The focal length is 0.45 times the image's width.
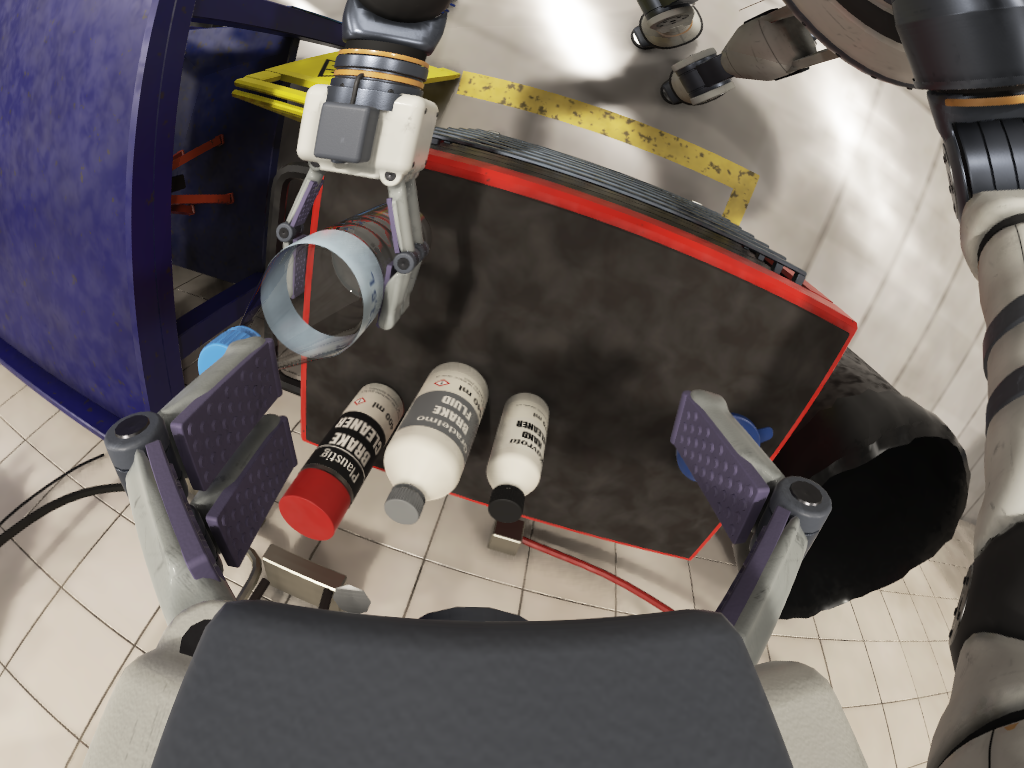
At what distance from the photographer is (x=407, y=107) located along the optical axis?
0.777 feet

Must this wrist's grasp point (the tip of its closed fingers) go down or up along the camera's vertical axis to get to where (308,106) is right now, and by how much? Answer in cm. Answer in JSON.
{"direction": "up", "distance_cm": 18.6}

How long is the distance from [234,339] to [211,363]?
1.7cm

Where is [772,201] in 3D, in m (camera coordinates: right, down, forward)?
(0.744, -0.521, 1.084)

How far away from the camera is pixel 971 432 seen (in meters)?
1.300

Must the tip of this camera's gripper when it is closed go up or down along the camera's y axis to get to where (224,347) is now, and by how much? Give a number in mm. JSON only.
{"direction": "up", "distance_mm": 24}

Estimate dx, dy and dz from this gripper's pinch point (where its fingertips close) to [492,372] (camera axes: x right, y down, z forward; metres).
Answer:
(-0.014, -0.022, 0.409)

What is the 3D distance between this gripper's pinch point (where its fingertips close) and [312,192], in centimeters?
24.8

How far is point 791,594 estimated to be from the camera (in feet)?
2.705

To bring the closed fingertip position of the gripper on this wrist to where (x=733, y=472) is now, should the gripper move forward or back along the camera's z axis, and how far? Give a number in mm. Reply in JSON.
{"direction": "back", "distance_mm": 32}

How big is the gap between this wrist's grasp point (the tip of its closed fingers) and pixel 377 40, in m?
0.248

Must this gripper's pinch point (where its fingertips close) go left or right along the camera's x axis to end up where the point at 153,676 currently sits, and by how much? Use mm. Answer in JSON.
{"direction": "left", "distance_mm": 27}

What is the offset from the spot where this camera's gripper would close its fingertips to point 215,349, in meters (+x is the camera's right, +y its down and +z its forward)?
(-0.125, -0.023, 0.043)

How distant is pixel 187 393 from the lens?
85mm

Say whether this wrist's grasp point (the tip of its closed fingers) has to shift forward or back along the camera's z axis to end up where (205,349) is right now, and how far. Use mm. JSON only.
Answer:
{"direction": "forward", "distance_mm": 44}

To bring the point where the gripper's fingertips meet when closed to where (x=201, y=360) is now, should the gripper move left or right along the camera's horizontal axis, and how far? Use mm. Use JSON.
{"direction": "left", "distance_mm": 136}

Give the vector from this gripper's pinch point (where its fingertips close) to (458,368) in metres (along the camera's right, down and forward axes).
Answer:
(-0.053, -0.026, 0.391)

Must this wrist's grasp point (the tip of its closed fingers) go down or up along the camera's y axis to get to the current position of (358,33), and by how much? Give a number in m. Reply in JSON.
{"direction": "up", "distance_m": 0.224}
